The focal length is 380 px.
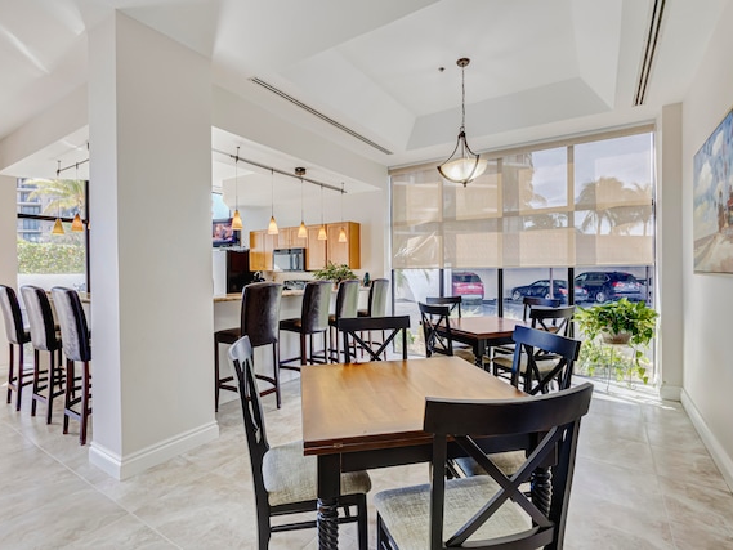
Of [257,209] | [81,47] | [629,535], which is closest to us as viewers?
[629,535]

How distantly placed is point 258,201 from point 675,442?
6.42 meters

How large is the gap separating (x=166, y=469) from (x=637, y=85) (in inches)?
182

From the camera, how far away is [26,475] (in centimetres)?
236

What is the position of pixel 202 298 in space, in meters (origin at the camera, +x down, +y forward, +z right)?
(0.17, 2.81, -1.20)

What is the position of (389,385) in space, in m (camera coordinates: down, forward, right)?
(0.48, 1.64, 0.10)

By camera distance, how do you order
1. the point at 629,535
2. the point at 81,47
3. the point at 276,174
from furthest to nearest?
1. the point at 276,174
2. the point at 81,47
3. the point at 629,535

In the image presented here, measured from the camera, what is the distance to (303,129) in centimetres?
430

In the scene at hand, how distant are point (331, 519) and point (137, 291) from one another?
190 cm

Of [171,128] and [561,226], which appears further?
[561,226]

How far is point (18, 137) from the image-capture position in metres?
4.21

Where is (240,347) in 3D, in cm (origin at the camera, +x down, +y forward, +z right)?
(30, 158, -52)

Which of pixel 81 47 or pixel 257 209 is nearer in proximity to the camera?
pixel 81 47

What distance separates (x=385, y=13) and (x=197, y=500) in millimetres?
3050

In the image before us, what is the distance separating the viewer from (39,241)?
520 centimetres

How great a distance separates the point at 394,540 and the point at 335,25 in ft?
9.08

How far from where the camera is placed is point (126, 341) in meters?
2.36

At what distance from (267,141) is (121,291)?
7.05 feet

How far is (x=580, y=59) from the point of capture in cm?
335

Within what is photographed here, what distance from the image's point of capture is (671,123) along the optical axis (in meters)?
3.51

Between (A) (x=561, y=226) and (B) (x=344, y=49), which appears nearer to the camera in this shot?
(B) (x=344, y=49)

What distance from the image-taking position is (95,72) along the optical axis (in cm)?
244

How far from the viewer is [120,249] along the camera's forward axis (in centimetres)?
234
